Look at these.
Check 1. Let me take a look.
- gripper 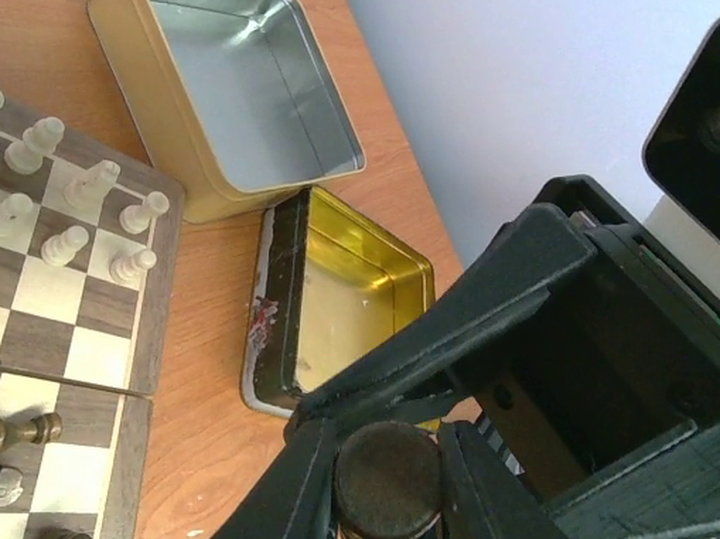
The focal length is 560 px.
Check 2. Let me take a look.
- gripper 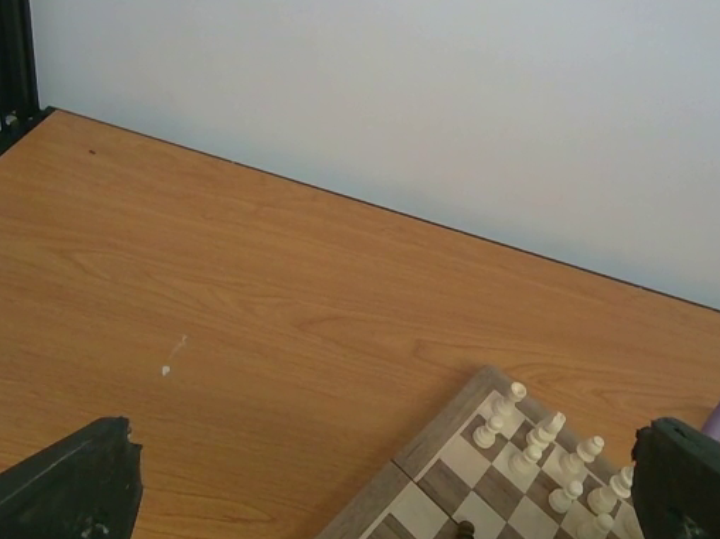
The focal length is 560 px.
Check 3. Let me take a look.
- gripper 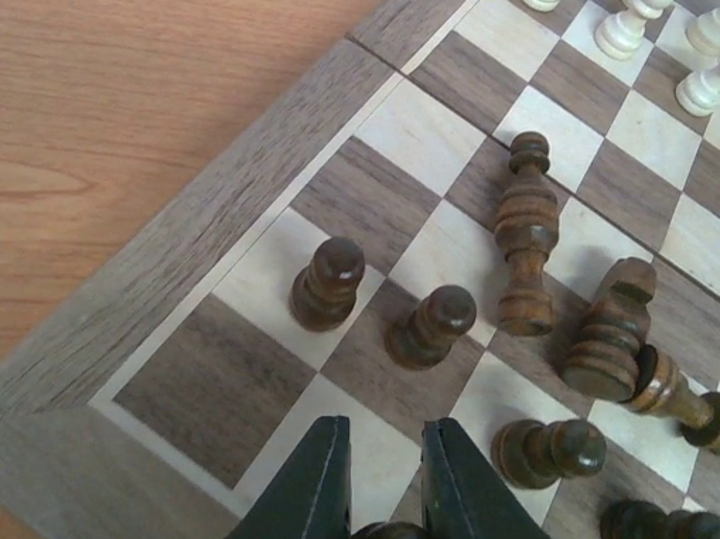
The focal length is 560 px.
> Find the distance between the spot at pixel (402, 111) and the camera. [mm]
161 mm
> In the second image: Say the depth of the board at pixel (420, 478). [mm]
383 mm
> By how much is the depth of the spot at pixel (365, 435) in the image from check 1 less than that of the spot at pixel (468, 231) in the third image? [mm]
64 mm
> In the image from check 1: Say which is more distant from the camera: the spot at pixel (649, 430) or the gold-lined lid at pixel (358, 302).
The gold-lined lid at pixel (358, 302)
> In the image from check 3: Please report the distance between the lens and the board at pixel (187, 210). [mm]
134 mm
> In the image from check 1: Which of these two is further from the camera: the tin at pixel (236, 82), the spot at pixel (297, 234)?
The tin at pixel (236, 82)
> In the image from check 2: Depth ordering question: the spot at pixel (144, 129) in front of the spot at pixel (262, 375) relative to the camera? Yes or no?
No
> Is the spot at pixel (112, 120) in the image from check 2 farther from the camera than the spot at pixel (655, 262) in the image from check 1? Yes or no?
Yes
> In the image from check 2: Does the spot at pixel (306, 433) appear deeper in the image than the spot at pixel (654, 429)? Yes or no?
Yes
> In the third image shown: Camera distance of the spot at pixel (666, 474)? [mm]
136 mm
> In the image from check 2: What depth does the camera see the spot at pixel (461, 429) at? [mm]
425 mm
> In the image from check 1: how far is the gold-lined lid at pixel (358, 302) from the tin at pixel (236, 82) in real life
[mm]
225 mm
